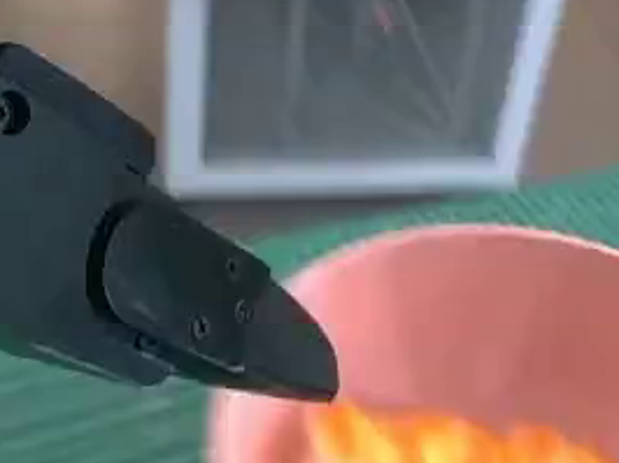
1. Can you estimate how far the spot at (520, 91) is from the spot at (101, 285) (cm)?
143.2 centimetres
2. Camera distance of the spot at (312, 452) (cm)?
28.1 centimetres
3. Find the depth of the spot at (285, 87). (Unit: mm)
1448 millimetres
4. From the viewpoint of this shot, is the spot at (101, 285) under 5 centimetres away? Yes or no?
No
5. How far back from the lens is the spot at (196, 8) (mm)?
1301 millimetres
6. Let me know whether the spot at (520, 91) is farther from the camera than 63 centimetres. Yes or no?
Yes
